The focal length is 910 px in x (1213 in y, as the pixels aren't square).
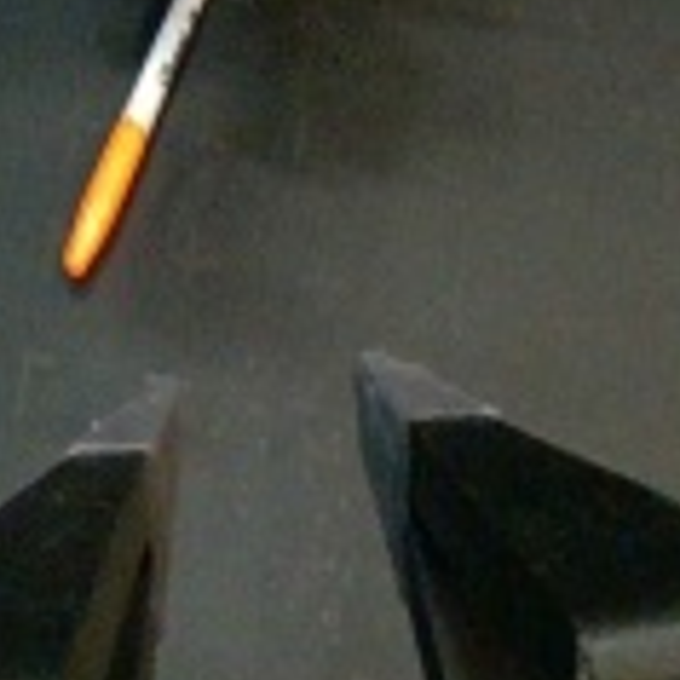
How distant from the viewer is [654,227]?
33.5cm

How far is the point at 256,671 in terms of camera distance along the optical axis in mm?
270

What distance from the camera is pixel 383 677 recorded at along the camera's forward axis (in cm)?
27.2

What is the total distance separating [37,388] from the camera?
0.293 meters

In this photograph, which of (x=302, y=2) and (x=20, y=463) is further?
(x=302, y=2)

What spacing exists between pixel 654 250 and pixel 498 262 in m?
0.056

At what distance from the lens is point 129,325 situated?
11.98 inches

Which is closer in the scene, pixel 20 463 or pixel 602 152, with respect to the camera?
pixel 20 463

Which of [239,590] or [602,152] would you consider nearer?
[239,590]

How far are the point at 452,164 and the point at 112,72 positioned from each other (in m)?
0.133

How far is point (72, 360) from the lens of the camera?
0.979 feet

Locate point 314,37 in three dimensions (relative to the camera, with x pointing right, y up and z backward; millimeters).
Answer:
(-11, 90, -356)

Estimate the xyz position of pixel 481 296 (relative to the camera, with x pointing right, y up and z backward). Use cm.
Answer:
(4.8, 1.2, -32.0)

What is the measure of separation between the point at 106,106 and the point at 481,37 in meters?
0.149

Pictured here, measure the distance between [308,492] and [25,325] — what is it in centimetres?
10.5

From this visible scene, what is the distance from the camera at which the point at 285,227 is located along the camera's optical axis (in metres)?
0.324

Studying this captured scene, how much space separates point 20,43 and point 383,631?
21.8 cm

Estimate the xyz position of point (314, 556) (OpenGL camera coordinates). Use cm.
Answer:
(-0.9, -5.0, -28.3)

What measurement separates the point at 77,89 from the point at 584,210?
0.634 feet

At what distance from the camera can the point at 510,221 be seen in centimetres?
33.2

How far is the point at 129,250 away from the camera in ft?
1.033
